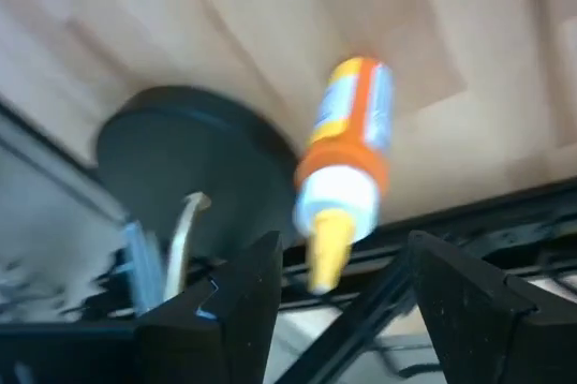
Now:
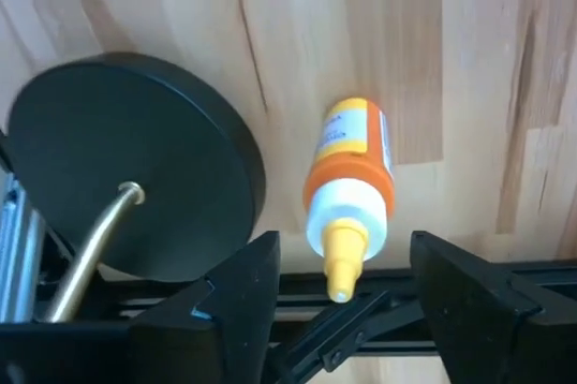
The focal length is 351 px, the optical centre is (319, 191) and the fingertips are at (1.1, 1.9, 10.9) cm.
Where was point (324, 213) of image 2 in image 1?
[308, 208]
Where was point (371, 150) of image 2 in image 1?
[351, 127]
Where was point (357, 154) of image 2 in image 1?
[334, 139]
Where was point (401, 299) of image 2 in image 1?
[470, 235]
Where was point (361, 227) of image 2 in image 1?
[344, 214]
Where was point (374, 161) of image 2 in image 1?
[352, 140]
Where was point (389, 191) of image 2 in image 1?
[374, 168]
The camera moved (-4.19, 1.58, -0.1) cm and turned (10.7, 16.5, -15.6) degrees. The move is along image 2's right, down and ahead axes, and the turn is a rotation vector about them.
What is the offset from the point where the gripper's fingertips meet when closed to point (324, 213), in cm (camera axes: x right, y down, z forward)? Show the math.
In image 1: (308, 208)
Lens distortion: small
Corrected for the turn = (308, 208) rotated by (-10.7, -16.5, 15.6) degrees = (188, 259)
Parallax in x = 188 − 324 = -136 px
Pixels from centre = 188 − 319 = -131 px
Depth = (focal length × move right − pixels from centre × move ahead) ÷ parallax = (351 × (-4.19) − (-131) × (-0.1)) ÷ (-136) = (-1470.69 − 13.1) ÷ (-136) = -1483.79 ÷ (-136) = 10.9 cm
Right of the camera = (x − centre x) × depth ÷ focal length = (324 − 319) × 10.9 ÷ 351 = 0.2 cm
Down from the camera = (y − centre y) × depth ÷ focal length = (213 − 191) × 10.9 ÷ 351 = 0.7 cm
Offset = (right, down, depth) − fingertips = (0.2, 0.7, 10.9) − (1.1, 1.9, 10.9) = (-0.9, -1.2, 0.0) cm
If I closed now, would that point be between the fingertips? maybe
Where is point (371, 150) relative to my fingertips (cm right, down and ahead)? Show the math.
In image 1: (351, 127)
Lens distortion: small
Corrected for the turn = (351, 127) rotated by (-10.7, -16.5, 15.6) degrees = (257, 190)
Parallax in x = 257 − 371 = -114 px
Pixels from centre = 257 − 319 = -62 px
Depth = (focal length × move right − pixels from centre × move ahead) ÷ parallax = (351 × (-4.19) − (-62) × (-0.1)) ÷ (-114) = (-1470.69 − 6.2) ÷ (-114) = -1476.89 ÷ (-114) = 13.0 cm
Right of the camera = (x − centre x) × depth ÷ focal length = (371 − 319) × 13.0 ÷ 351 = 1.9 cm
Down from the camera = (y − centre y) × depth ÷ focal length = (150 − 191) × 13.0 ÷ 351 = -1.5 cm
Offset = (right, down, depth) − fingertips = (1.9, -1.5, 13.0) − (1.1, 1.9, 10.9) = (0.8, -3.4, 2.1) cm
If I closed now, would that point be between the fingertips? no
